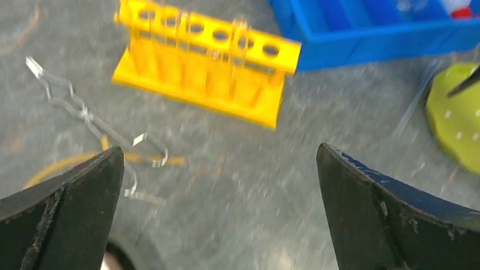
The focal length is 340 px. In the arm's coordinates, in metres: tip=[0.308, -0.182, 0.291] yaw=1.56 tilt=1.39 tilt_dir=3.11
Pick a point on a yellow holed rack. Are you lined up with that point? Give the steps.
Yellow holed rack: at (216, 64)
Where the gripper would land if it went straight down: (201, 243)
Gap right in the image ≈ 0.013 m
Gap up in the image ≈ 0.233 m
Image right, in the arm's axes = (cos(yaw), sin(yaw)) = (cos(1.56), sin(1.56)) = (0.011, 1.000)
Image up, in the arm's axes = (-sin(yaw), cos(yaw)) = (-1.000, 0.011)
Move = gap right * image right + gap up * image up = 0.013 * (0.011, 1.000) + 0.233 * (-1.000, 0.011) = (-0.233, 0.016) m
Goal = tip + move = (0.308, -0.182) + (-0.233, 0.016) = (0.075, -0.166) m
Distance to move = sqrt((-0.233)^2 + 0.016^2) = 0.234 m
Lined up (within 0.02 m)? 0.234 >= 0.02, so no
